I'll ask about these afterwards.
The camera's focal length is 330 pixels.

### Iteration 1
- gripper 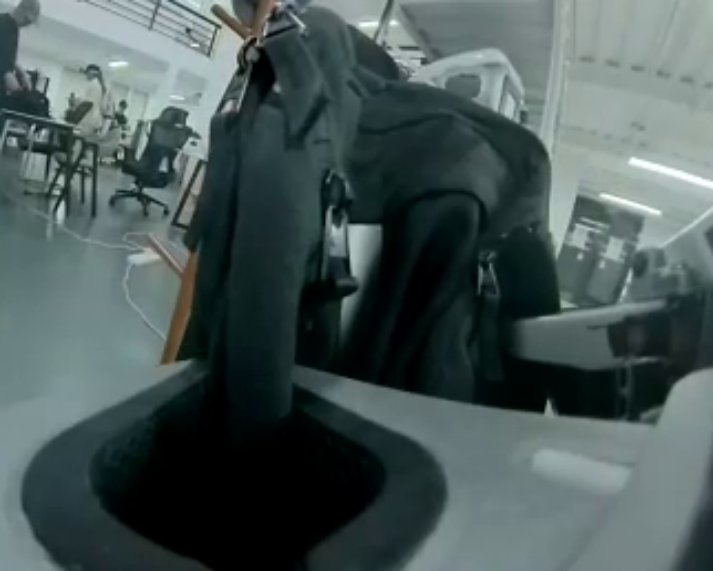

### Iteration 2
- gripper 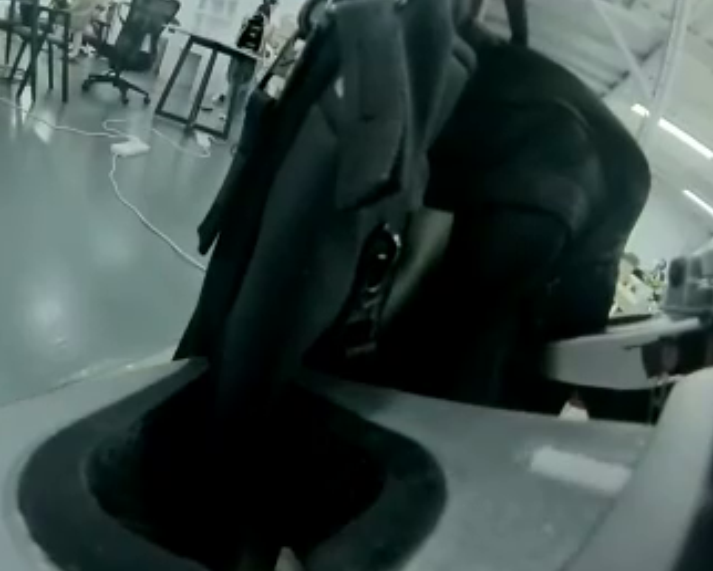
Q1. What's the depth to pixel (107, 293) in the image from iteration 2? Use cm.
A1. Roughly 70 centimeters.

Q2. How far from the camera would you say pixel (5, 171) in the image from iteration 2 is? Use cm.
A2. Roughly 71 centimeters.

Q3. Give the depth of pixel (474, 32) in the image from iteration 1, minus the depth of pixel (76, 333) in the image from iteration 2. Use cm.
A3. 53 centimeters.

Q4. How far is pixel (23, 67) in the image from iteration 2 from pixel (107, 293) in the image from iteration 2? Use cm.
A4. Roughly 246 centimeters.

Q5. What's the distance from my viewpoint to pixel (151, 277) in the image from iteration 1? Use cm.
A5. Roughly 170 centimeters.

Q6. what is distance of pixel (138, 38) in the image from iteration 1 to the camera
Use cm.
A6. Roughly 389 centimeters.

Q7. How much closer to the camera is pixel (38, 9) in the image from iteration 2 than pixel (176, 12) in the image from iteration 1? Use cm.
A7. 329 centimeters.

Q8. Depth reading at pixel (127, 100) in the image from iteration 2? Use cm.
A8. Roughly 195 centimeters.

